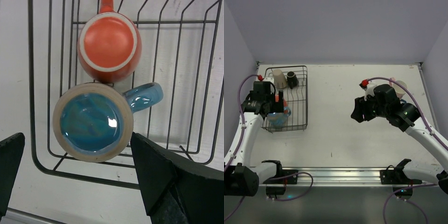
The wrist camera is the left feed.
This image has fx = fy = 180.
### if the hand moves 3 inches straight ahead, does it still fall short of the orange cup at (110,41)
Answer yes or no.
Yes.

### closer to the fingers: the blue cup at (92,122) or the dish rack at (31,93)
The blue cup.

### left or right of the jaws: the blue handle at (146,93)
Right.

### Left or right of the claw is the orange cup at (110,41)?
Right.

